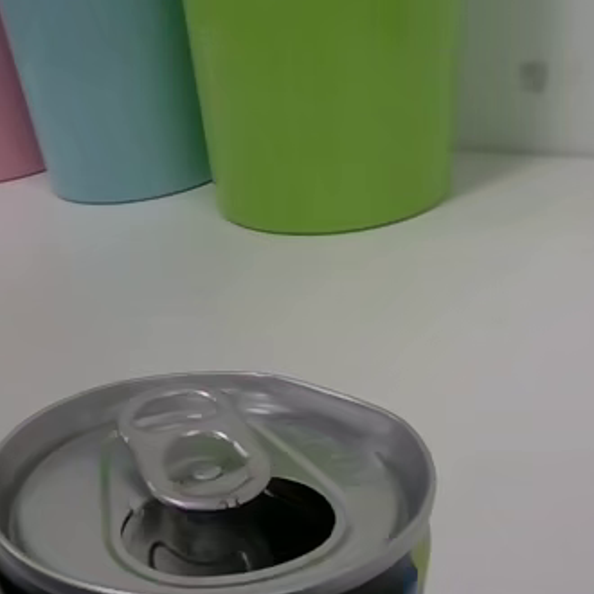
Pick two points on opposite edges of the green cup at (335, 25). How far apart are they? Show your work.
Real size ≈ 14.0 cm
Edge pixels: (189, 25), (456, 25)
Apparent size = 456 − 189 = 267 px
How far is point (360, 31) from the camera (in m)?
0.342
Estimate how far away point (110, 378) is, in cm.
30.4
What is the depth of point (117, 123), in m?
0.467
